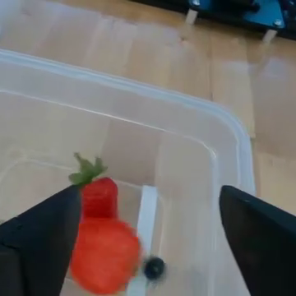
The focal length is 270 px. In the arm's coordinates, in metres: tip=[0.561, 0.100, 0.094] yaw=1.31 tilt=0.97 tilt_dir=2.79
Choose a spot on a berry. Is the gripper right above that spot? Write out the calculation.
Berry: at (102, 255)
Going straight down, the gripper lands at: (133, 236)
Offset right in the image ≈ -0.018 m
Offset up in the image ≈ -0.012 m
Image right, in the arm's axes = (cos(yaw), sin(yaw)) = (cos(1.31), sin(1.31)) = (0.258, 0.966)
Image up, in the arm's axes = (-sin(yaw), cos(yaw)) = (-0.966, 0.258)
Move = offset right × image right + offset up × image up = -0.018 × (0.258, 0.966) + (-0.012) × (-0.966, 0.258) = (0.007, -0.020) m
Goal = tip + move = (0.561, 0.100) + (0.007, -0.020) = (0.568, 0.080) m
Distance to move = √(0.007² + (-0.020)²) = 0.021 m
Lined up (within 0.02 m)? 0.021 ≥ 0.02, so no
